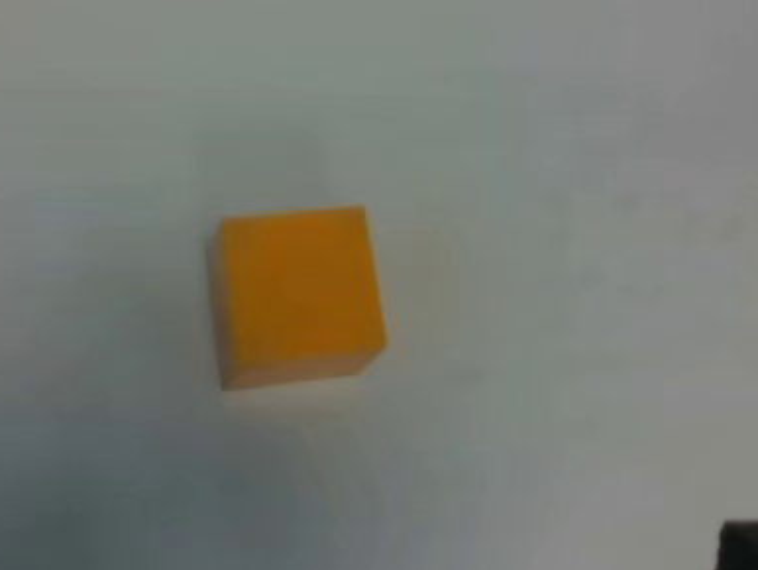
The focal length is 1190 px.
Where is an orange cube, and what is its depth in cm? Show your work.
Pixel: (297, 309)
Edge pixels: (285, 215), (306, 378)
Apparent size = √((306 - 285)² + (378 - 215)²) = 164 px
True size ≈ 4.5 cm
Distance = focal length × true size / apparent size = 1190 × 4.5 / 164 = 32.7 cm
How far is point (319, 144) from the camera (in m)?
0.362
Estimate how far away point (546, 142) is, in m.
0.373
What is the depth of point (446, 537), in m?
0.338
